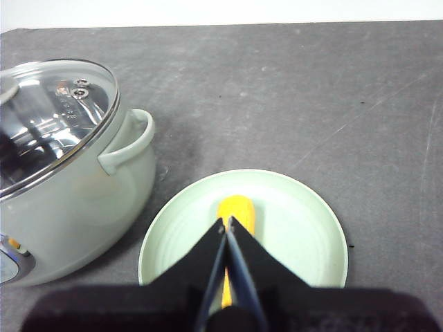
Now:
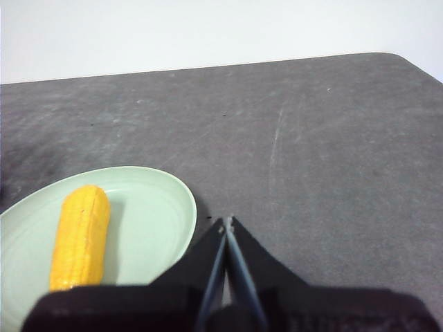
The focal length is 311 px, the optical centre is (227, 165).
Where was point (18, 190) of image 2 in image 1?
[165, 171]
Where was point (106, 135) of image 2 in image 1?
[235, 113]
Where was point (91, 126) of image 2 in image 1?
[219, 98]
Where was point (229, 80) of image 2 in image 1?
[366, 47]
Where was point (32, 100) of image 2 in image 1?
[158, 54]
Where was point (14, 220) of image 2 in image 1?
[173, 213]
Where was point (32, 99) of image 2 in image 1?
[158, 52]
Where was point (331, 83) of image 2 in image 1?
out of view
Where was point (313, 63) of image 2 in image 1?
out of view
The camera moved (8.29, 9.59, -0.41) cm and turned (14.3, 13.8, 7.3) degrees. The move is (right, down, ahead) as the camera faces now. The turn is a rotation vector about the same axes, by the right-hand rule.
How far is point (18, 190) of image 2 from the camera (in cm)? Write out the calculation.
In image 1: (165, 171)
Lens distortion: small
With the camera's turn undone = (165, 171) rotated by (-14.3, -13.8, -7.3) degrees = (84, 269)
Parallax in y = 269 - 190 = 79 px
Pixels from centre = 269 - 165 = 104 px
Depth = (focal length · move down - pixels from centre · move ahead) / parallax = (311 · 9.59 - 104 · (-0.41)) / 79 = (2982.49 - (-42.64)) / 79 = 3025.13 / 79 = 38.3 cm
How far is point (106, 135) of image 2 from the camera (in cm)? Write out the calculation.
In image 1: (235, 113)
Lens distortion: small
With the camera's turn undone = (235, 113) rotated by (-14.3, -13.8, -7.3) degrees = (157, 195)
Parallax in y = 195 - 135 = 60 px
Pixels from centre = 195 - 165 = 30 px
Depth = (focal length · move down - pixels from centre · move ahead) / parallax = (311 · 9.59 - 30 · (-0.41)) / 60 = (2982.49 - (-12.3)) / 60 = 2994.79 / 60 = 49.9 cm
